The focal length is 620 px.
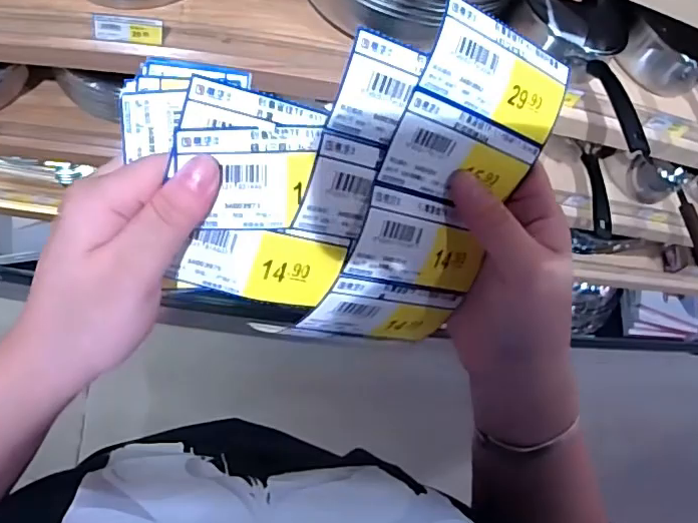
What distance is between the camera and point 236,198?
224 millimetres

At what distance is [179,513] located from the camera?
0.22 metres

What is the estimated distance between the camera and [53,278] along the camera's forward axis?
19.7 centimetres

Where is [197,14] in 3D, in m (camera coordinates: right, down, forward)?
(-0.169, -0.290, 0.667)

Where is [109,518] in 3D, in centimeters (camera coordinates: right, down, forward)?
(-8.6, 10.0, 20.7)

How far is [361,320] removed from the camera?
28.0 centimetres

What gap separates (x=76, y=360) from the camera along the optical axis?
203 millimetres

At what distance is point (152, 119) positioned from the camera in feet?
0.72

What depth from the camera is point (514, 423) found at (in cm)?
28.9

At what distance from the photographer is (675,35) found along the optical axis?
0.83m

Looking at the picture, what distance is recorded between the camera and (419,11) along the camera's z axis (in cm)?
62.3
